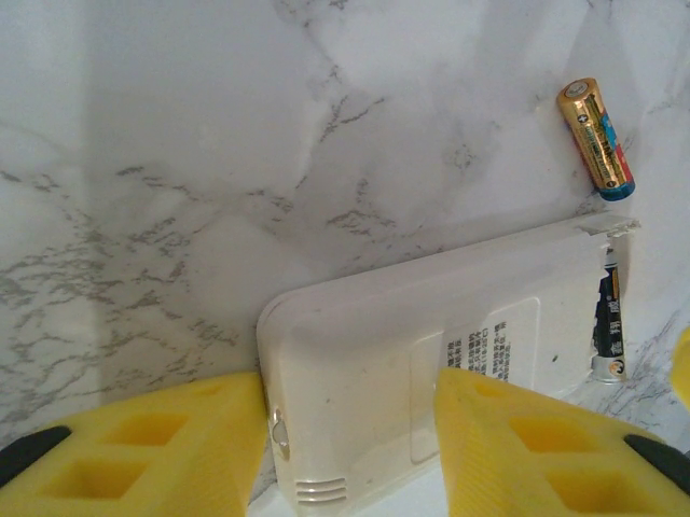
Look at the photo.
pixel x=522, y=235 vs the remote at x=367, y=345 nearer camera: The remote at x=367, y=345
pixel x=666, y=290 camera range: 7 inches
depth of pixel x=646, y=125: 6 inches
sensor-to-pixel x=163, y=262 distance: 3 inches
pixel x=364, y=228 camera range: 4 inches
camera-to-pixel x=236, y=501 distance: 3 inches
